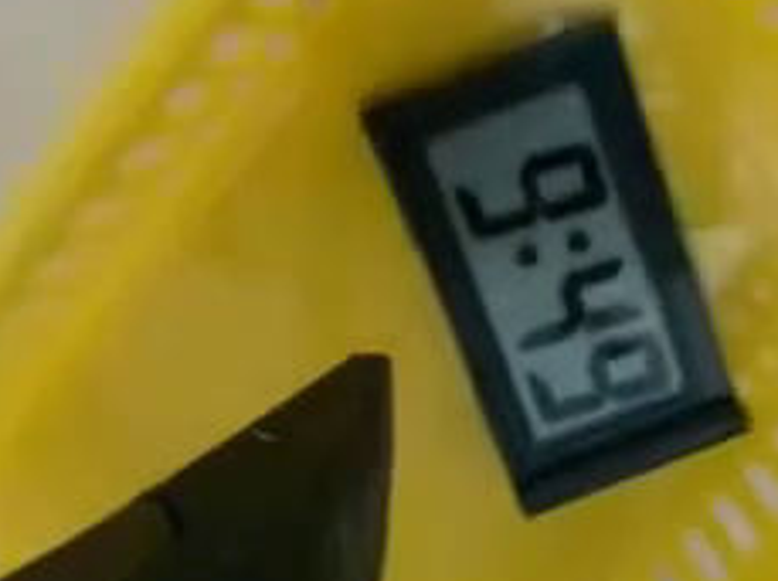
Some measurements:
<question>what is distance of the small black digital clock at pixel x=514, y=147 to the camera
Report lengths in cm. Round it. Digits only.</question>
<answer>14</answer>
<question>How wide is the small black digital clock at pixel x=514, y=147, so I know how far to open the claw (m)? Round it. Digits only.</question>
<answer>0.03</answer>
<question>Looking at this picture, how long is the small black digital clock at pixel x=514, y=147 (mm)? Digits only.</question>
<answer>60</answer>
